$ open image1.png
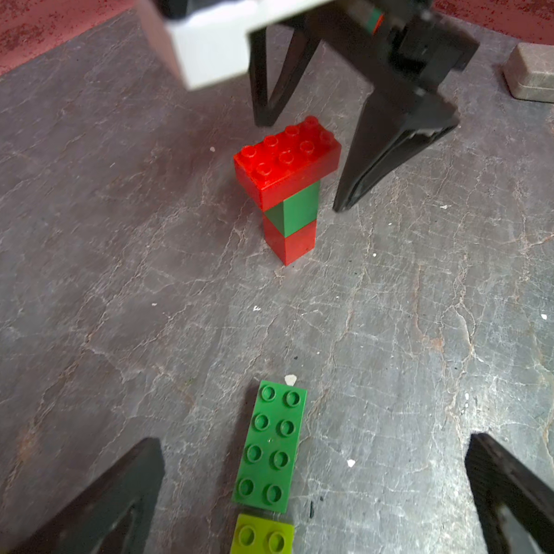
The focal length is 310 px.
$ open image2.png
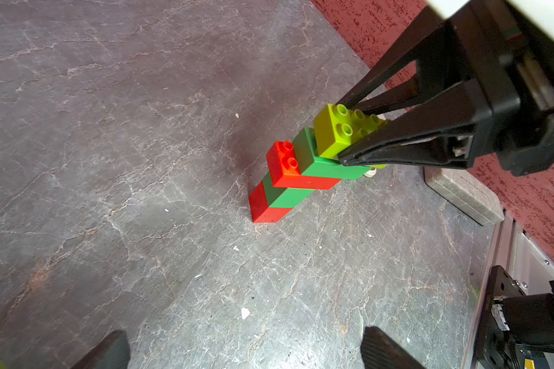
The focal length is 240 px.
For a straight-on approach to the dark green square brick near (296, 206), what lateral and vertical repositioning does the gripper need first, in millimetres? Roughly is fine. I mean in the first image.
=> 13 to the left and 30 up
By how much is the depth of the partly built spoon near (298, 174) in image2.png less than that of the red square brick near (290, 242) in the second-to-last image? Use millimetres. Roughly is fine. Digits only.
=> 51
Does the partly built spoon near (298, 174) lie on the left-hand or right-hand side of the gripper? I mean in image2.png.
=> right
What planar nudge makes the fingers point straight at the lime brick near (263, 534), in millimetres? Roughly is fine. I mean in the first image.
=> 28 to the left and 105 down
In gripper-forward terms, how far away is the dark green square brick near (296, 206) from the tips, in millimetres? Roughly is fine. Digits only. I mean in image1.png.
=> 154
